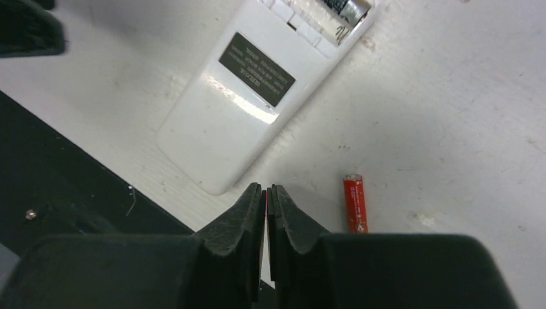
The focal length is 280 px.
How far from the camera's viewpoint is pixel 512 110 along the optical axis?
0.425ft

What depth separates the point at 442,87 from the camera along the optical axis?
0.441ft

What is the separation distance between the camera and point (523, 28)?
0.121 m

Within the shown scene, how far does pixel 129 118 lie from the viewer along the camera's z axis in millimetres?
183

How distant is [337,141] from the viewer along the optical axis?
0.504ft

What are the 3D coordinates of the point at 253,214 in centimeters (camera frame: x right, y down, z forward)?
(-0.7, 2.3, 10.4)

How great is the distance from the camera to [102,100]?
18.5 cm

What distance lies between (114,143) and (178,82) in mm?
67

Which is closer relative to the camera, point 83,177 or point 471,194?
point 471,194

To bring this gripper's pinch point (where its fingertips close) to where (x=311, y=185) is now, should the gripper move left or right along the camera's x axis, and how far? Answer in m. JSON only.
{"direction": "right", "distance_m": 0.027}

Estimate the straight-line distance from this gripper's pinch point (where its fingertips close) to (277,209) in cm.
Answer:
4.3

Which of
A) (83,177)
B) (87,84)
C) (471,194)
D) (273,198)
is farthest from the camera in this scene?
(83,177)

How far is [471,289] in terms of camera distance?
3.0 centimetres

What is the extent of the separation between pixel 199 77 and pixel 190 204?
87 mm

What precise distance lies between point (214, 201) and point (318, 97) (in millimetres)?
94

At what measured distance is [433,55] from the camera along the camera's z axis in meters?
0.132

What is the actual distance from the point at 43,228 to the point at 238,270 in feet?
0.795

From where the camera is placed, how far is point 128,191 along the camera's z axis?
199 mm

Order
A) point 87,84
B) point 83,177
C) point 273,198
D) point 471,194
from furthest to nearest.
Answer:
point 83,177, point 87,84, point 471,194, point 273,198

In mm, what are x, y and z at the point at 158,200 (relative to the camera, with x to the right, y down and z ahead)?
(-79, 32, 194)

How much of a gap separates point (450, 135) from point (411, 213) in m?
0.046

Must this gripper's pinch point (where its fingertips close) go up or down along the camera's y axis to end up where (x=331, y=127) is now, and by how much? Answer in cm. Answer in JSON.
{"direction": "up", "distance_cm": 3.3}

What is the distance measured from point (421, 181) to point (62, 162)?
0.243 metres

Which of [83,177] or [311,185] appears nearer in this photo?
[311,185]

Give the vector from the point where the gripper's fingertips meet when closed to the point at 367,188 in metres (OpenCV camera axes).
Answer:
(0.057, 0.001, 0.007)

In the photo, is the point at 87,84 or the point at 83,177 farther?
the point at 83,177

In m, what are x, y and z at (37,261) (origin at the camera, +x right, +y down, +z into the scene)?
(-0.027, 0.012, 0.032)
